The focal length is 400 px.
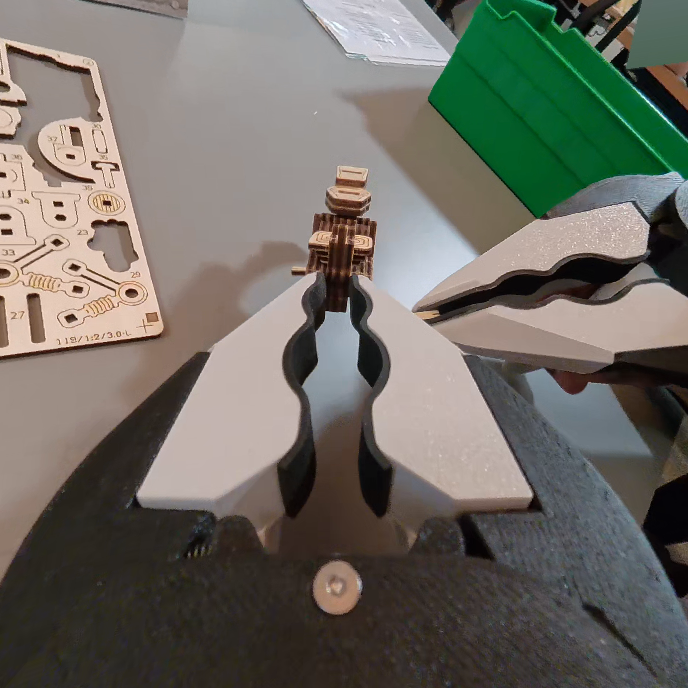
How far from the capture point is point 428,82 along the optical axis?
423 mm

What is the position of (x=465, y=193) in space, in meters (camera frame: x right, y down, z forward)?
(0.107, -0.135, 0.345)

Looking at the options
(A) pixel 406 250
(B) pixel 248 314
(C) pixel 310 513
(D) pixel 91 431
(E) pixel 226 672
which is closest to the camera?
(E) pixel 226 672

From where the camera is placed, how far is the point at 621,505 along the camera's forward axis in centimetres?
6.6

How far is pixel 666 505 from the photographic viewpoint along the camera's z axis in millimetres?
355

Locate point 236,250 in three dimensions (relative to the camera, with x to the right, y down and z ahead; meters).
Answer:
(-0.054, -0.048, 0.197)

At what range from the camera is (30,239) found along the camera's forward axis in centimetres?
14.9

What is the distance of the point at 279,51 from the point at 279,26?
0.042m

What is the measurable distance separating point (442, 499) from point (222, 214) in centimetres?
18.2

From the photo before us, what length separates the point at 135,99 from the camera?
8.16 inches

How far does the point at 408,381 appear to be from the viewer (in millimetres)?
88

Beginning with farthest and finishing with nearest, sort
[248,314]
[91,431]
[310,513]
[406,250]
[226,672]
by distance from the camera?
[406,250]
[248,314]
[310,513]
[91,431]
[226,672]

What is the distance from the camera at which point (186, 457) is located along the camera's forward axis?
0.072 meters

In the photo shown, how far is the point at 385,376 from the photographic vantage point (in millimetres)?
95

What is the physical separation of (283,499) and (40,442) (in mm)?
100

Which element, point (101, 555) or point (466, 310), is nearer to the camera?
point (101, 555)

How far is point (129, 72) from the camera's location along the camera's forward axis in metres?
0.214

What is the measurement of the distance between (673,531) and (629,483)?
14.6cm

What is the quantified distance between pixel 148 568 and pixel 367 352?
64mm

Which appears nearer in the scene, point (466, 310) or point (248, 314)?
point (466, 310)

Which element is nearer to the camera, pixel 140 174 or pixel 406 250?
pixel 140 174

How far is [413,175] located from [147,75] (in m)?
0.195

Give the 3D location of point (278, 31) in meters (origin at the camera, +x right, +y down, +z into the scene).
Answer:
(-0.055, -0.263, 0.316)
